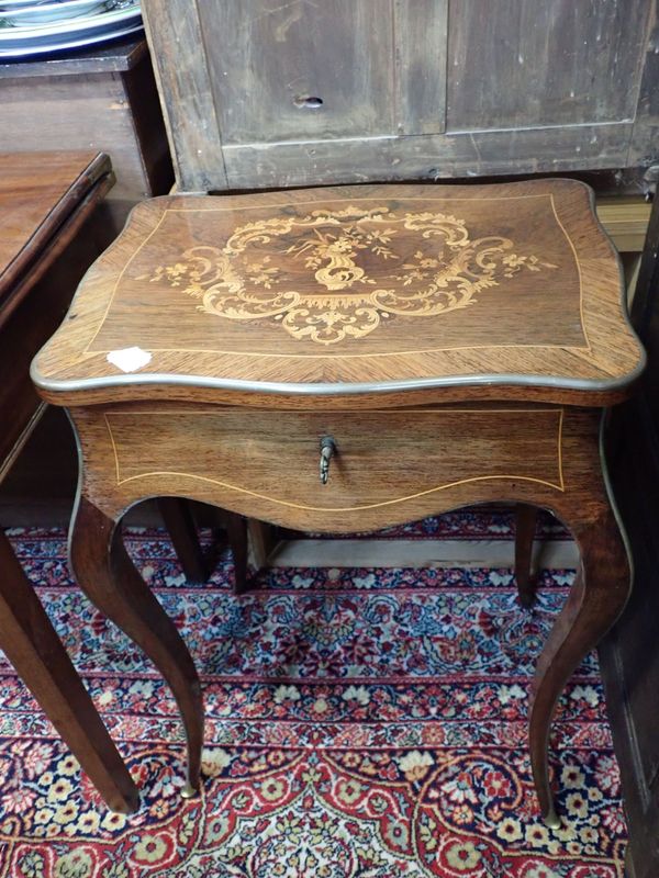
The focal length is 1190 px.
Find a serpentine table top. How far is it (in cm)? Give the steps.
Location: (353, 299)
Edges: (71, 312), (621, 290)
Span in the image = √((621 − 71)² + (312 − 290)²) = 550 px
Real span ≈ 50.2 cm
Distance = focal length × real span ÷ span in the image = 1190 × 50.2 ÷ 550 = 108.6 cm
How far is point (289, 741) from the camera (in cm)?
147.1
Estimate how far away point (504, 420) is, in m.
1.019
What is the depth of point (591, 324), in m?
1.028
